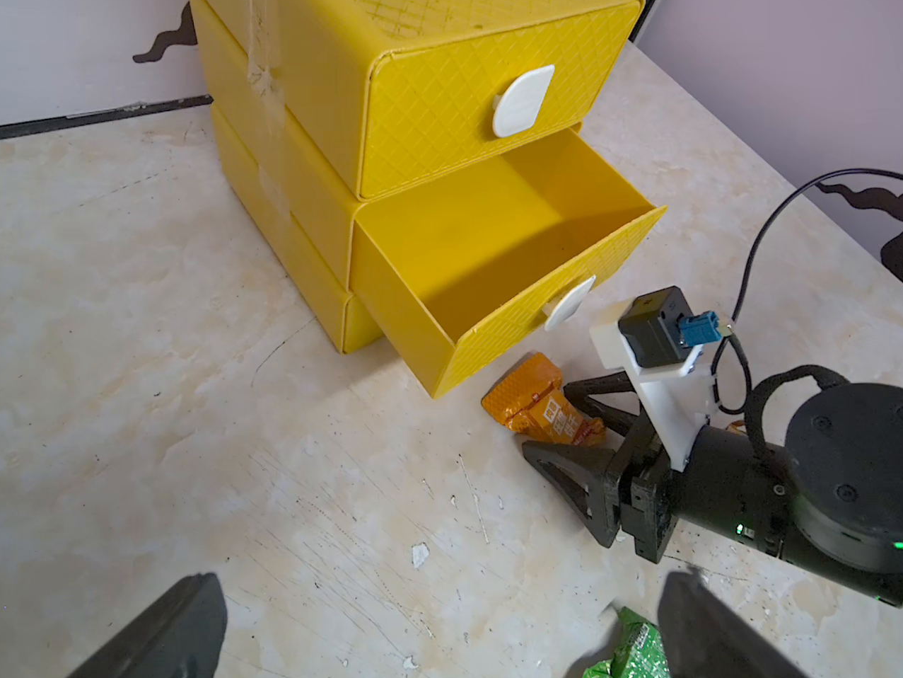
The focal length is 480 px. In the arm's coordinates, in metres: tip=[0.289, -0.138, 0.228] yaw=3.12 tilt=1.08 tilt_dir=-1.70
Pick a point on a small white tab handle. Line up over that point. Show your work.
Small white tab handle: at (559, 308)
Going straight down, the gripper lands at: (359, 654)
Error right in the image ≈ 0.101 m
Error up in the image ≈ 0.161 m
Image right, in the arm's axes = (cos(yaw), sin(yaw)) = (cos(3.12), sin(3.12)) = (-1.000, 0.022)
Image up, in the arm's axes = (-sin(yaw), cos(yaw)) = (-0.022, -1.000)
Move = error right × image right + error up × image up = 0.101 × (-1.000, 0.022) + 0.161 × (-0.022, -1.000) = (-0.105, -0.159) m
New position = tip + move = (0.289, -0.138) + (-0.105, -0.159) = (0.184, -0.297) m
Distance to move = √((-0.105)² + (-0.159)²) = 0.191 m
Already lined up (within 0.02 m)? 0.191 ≥ 0.02, so no
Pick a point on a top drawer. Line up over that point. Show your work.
Top drawer: at (389, 25)
Going straight down, the gripper lands at: (359, 654)
Error right in the image ≈ -0.017 m (as if seen from straight overhead; perspective puts the point's pixel right of the landing spot)
Error up in the image ≈ 0.198 m
Image right, in the arm's axes = (cos(yaw), sin(yaw)) = (cos(3.12), sin(3.12)) = (-1.000, 0.022)
Image up, in the arm's axes = (-sin(yaw), cos(yaw)) = (-0.022, -1.000)
Move = error right × image right + error up × image up = -0.017 × (-1.000, 0.022) + 0.198 × (-0.022, -1.000) = (0.013, -0.198) m
New position = tip + move = (0.289, -0.138) + (0.013, -0.198) = (0.302, -0.336) m
Distance to move = √(0.013² + (-0.198)²) = 0.198 m
Already lined up (within 0.02 m)? 0.198 ≥ 0.02, so no
